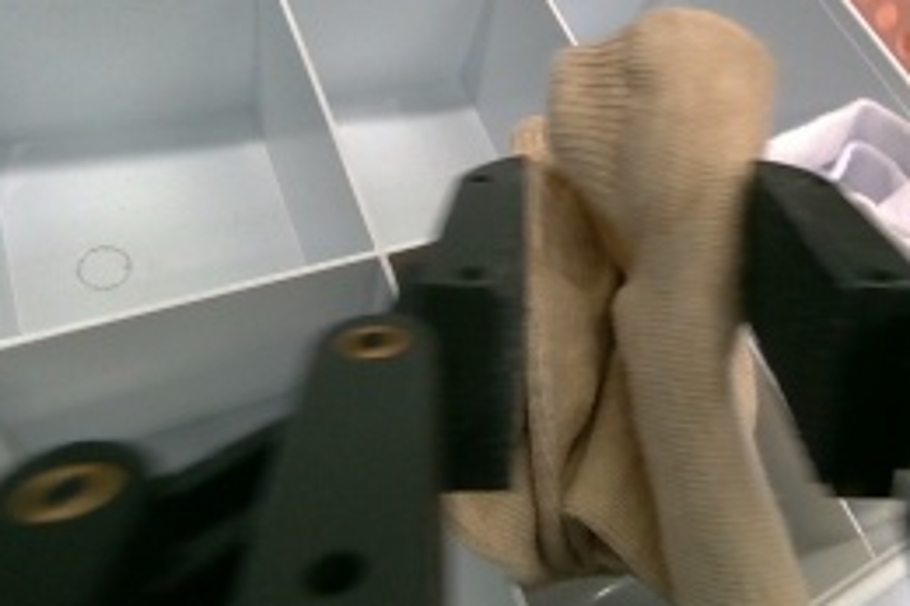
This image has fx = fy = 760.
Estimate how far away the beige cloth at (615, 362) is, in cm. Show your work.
True span: about 6.7 cm
Opposite edges: (594, 47), (629, 568)
Apparent span = sqrt((629 - 594)^2 + (568 - 47)^2) = 522 px
Depth = focal length * true span / apparent span = 760 * 6.7 / 522 = 9.8 cm
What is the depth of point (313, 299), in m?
0.134
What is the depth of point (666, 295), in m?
0.096
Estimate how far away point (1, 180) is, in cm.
17.3
